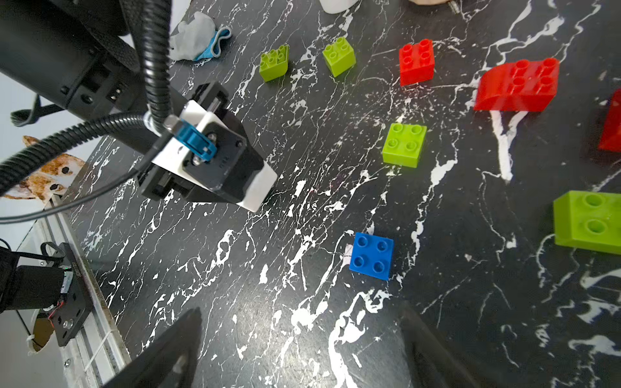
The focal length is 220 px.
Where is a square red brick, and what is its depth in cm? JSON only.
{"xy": [416, 62], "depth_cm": 22.6}
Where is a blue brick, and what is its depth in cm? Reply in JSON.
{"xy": [371, 255], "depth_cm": 18.3}
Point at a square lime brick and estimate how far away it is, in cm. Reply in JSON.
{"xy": [403, 144], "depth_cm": 20.2}
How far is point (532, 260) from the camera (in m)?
0.155
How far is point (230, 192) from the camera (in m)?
0.121
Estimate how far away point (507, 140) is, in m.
0.186
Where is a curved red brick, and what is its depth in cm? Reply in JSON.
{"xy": [517, 86], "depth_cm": 17.5}
